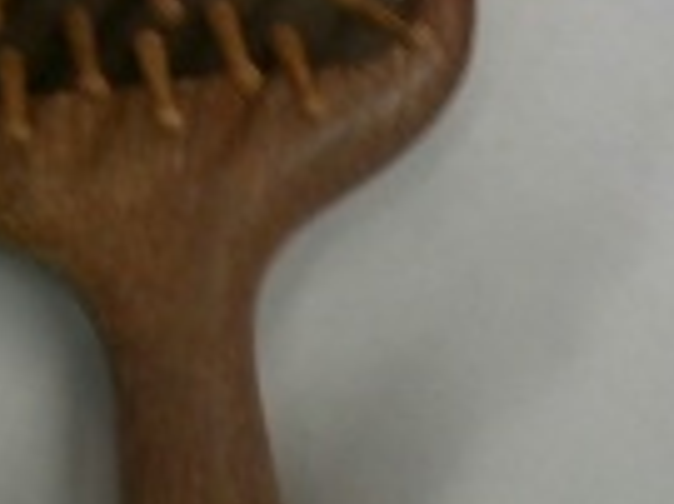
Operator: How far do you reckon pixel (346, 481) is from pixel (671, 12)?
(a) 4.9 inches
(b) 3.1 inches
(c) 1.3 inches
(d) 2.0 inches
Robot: b
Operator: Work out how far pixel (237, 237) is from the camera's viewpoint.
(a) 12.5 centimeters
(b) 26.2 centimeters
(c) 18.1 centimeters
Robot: a
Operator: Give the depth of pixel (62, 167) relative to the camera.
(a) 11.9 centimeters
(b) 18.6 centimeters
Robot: a
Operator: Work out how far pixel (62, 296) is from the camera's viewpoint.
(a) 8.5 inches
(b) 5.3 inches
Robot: b
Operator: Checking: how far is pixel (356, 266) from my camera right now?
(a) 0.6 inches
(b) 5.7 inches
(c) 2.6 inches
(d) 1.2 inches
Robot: b
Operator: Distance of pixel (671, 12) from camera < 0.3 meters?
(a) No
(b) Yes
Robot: b
